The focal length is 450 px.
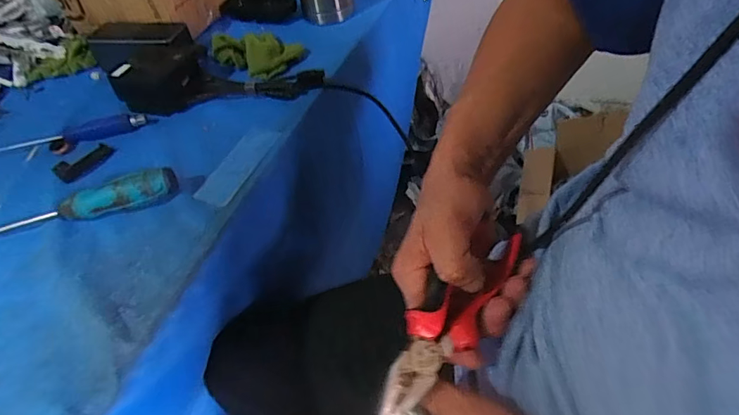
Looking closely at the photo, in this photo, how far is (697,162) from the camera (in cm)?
18.9

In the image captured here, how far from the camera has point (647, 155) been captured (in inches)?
8.56

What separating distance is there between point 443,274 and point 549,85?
0.600 feet

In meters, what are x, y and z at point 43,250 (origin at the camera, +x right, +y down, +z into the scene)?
(-0.295, 0.038, 0.405)

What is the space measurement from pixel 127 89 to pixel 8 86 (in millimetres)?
230

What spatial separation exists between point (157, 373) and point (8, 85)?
19.62 inches

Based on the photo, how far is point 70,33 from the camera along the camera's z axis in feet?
2.268

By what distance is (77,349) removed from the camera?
1.097 feet

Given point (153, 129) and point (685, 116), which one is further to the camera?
point (153, 129)

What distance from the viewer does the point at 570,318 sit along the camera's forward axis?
26.2 centimetres

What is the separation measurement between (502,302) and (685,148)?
14.6 centimetres

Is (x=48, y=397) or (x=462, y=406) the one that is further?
(x=48, y=397)

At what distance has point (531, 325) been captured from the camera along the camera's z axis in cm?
29.1

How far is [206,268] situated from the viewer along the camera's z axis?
39.5cm

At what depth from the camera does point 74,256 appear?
0.392 meters

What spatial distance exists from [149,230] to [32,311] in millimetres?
106

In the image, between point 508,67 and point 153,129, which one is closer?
point 508,67

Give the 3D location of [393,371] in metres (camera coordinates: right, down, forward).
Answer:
(0.015, 0.100, 0.273)

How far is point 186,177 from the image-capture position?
0.460 m

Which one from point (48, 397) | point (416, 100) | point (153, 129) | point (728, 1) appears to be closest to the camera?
point (728, 1)

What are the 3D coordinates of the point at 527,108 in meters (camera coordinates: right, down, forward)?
(0.123, -0.077, 0.350)

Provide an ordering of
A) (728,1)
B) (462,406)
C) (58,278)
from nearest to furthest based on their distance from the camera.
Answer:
(728,1) → (462,406) → (58,278)

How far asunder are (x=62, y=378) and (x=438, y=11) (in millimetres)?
866
